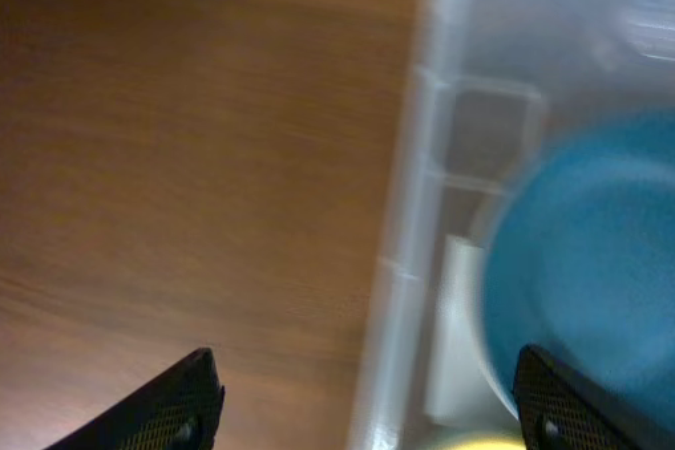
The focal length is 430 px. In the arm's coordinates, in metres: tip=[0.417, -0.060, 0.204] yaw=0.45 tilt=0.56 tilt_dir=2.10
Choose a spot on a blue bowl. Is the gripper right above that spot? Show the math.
Blue bowl: pixel (641, 274)
Going straight down, the gripper lands at: (383, 294)
Offset right in the picture ≈ 0.163 m
Offset up in the picture ≈ 0.018 m
Picture right, in the arm's axes = (cos(yaw), sin(yaw)) = (cos(0.45), sin(0.45)) = (0.900, 0.435)
Picture up, in the arm's axes = (-sin(yaw), cos(yaw)) = (-0.435, 0.900)
Move = offset right × picture right + offset up × picture up = 0.163 × (0.900, 0.435) + 0.018 × (-0.435, 0.900) = (0.139, 0.087) m
Goal = tip + move = (0.417, -0.060) + (0.139, 0.087) = (0.556, 0.027) m
Distance to move = √(0.139² + 0.087²) = 0.164 m
Lined up (within 0.02 m)? 0.164 ≥ 0.02, so no
